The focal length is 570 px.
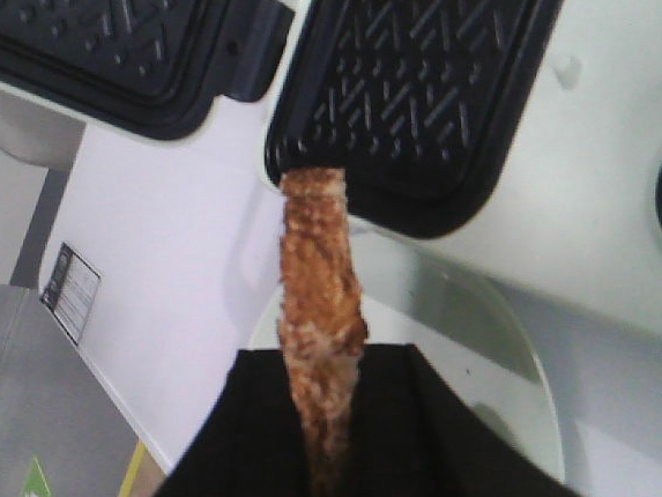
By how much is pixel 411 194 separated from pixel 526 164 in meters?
0.044

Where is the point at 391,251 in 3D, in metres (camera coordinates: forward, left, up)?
(0.260, -0.027, -0.001)

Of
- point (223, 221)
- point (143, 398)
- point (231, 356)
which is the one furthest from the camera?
point (143, 398)

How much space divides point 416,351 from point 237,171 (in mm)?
309

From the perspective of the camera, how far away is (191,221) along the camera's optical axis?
1.418ft

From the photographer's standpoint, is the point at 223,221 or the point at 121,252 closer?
the point at 223,221

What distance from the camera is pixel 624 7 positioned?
0.540 feet

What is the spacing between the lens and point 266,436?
0.295ft

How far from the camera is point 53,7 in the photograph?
24.2cm

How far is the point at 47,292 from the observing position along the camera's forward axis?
640 mm

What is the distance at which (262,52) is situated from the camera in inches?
11.26

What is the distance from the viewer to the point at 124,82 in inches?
10.46

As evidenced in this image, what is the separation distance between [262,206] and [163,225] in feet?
0.432

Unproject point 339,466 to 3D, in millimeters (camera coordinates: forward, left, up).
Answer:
(93, -1, -35)

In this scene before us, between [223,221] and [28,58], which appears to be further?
[223,221]

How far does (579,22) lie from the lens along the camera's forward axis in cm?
17.3

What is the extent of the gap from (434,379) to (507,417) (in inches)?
5.20

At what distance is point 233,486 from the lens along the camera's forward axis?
3.12 inches

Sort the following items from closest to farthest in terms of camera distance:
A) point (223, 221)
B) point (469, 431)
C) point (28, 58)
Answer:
1. point (469, 431)
2. point (28, 58)
3. point (223, 221)

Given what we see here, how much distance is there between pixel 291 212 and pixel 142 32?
0.196 m

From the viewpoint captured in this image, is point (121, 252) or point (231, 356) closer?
point (231, 356)

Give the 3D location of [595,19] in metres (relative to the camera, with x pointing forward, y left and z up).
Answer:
(0.170, -0.078, 0.068)

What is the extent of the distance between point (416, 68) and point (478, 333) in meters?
0.109
